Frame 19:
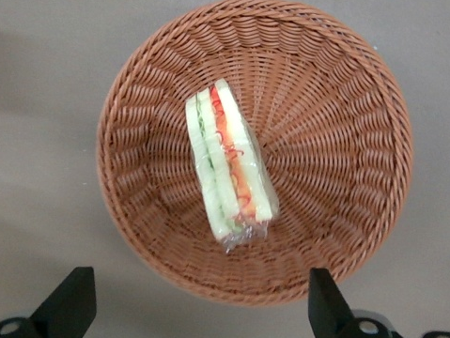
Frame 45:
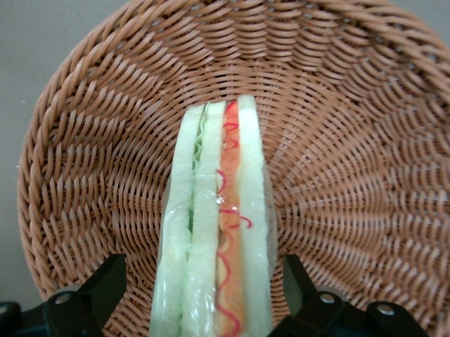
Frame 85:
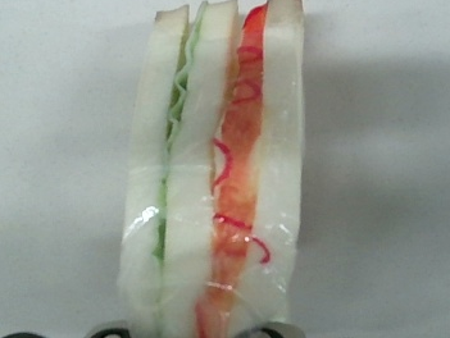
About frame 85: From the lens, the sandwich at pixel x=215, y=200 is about twelve centimetres away.
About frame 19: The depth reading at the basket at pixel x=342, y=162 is thirty-seven centimetres.
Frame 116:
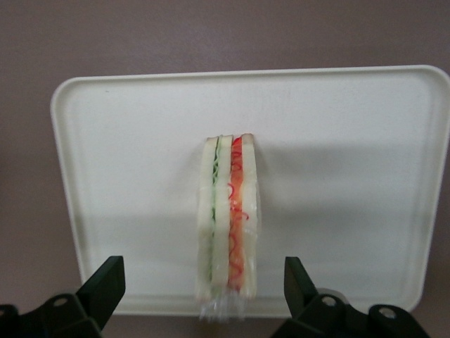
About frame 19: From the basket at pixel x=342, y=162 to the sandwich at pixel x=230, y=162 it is fourteen centimetres.
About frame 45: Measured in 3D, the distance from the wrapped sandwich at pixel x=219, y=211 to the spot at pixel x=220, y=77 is eleven centimetres.
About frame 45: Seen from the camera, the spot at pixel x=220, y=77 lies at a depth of nineteen centimetres.
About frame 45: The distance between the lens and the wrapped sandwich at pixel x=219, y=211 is thirteen centimetres.
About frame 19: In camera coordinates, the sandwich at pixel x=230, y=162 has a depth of twenty-nine centimetres.
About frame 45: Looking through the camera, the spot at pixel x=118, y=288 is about fourteen centimetres away.
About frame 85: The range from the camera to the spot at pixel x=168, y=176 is thirteen centimetres.
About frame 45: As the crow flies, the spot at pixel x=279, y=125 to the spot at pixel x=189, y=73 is seven centimetres.
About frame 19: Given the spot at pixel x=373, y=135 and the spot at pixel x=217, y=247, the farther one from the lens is the spot at pixel x=217, y=247.
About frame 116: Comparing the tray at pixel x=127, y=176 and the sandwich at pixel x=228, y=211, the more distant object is the tray.
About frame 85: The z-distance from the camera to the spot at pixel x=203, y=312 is eleven centimetres.
